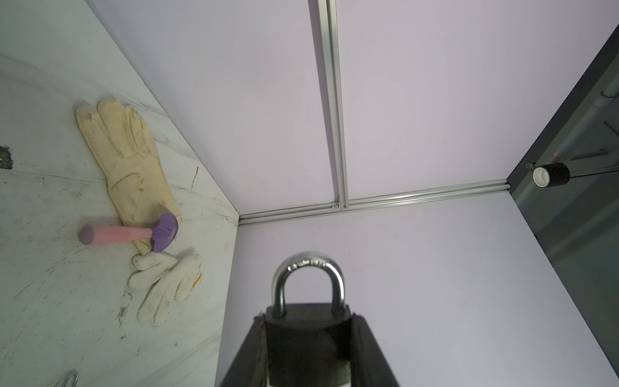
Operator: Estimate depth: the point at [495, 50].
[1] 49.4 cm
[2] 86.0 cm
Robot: 1
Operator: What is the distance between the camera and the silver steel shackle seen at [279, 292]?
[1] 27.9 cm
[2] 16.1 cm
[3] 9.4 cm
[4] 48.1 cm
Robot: 3
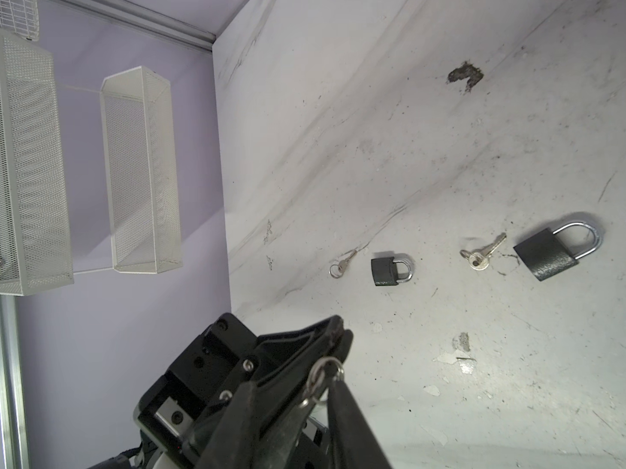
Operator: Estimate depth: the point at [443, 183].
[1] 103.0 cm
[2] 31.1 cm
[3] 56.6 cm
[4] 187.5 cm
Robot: 2
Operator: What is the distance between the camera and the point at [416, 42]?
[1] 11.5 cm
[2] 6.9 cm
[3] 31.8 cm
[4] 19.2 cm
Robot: 3
